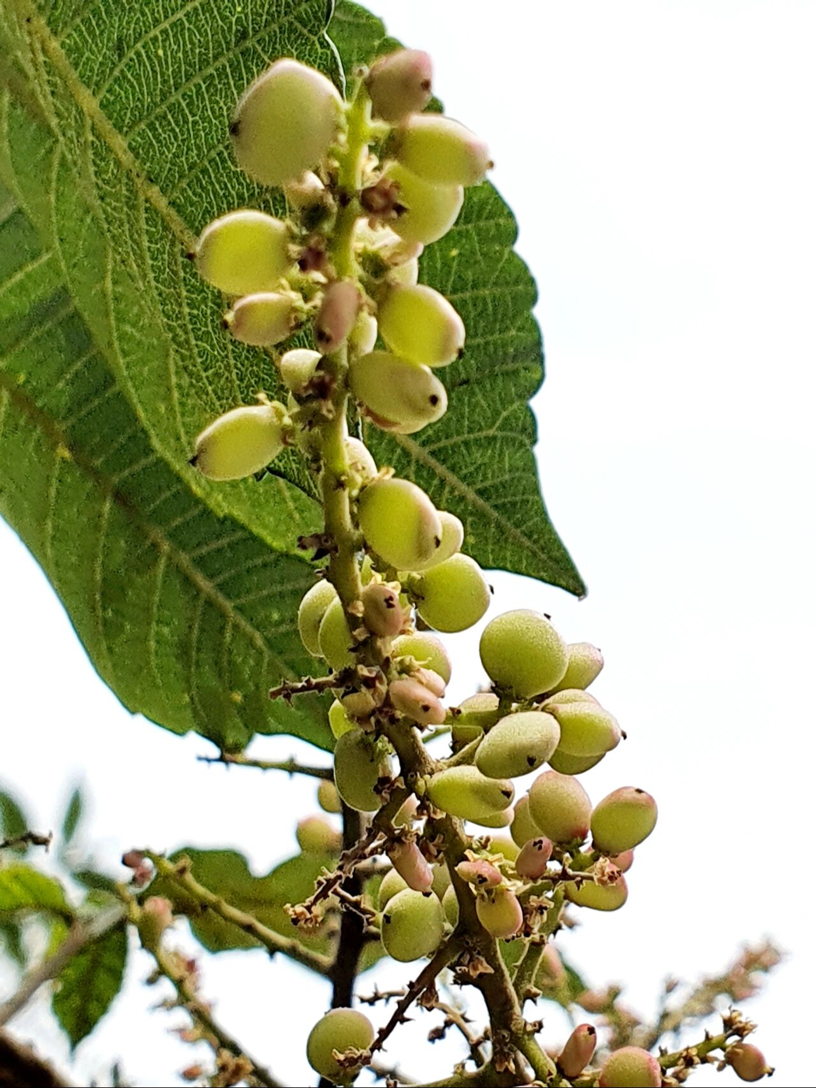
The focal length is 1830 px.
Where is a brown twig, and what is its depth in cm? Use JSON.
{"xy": [266, 764], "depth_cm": 18.5}
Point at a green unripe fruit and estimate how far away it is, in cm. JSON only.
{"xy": [285, 122], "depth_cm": 11.4}
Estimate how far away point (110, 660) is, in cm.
19.6
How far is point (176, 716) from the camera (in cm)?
19.6
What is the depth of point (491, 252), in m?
0.16
